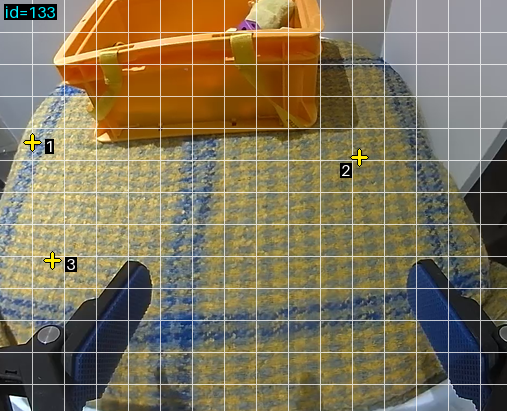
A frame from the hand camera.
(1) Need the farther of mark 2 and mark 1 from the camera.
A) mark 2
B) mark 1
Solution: B)
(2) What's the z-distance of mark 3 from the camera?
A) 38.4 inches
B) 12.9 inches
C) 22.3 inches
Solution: B)
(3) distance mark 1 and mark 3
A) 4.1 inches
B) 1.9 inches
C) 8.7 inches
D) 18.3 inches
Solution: C)
